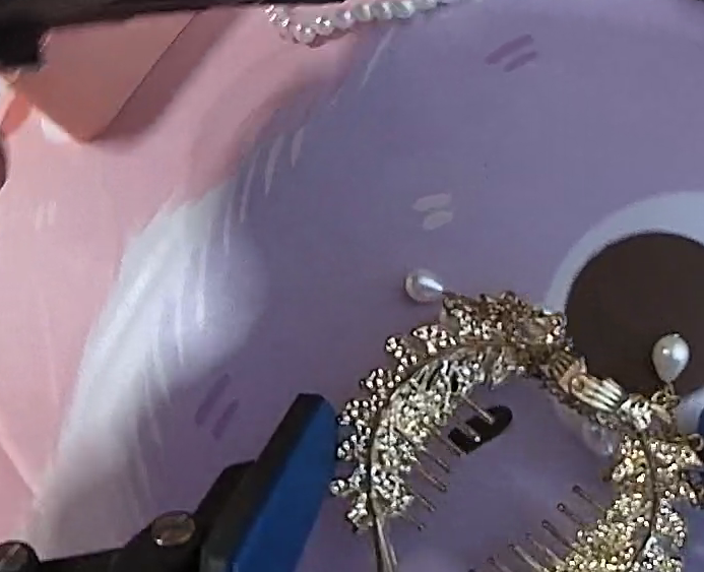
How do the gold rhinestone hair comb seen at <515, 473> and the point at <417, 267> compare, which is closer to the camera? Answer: gold rhinestone hair comb seen at <515, 473>
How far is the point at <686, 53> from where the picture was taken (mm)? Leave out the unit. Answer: 138
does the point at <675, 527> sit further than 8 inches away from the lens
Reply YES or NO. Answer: NO
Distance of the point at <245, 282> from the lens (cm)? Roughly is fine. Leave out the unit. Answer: 17
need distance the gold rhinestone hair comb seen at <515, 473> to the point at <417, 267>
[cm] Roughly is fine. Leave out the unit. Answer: 5
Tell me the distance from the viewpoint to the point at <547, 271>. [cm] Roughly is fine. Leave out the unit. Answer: 14
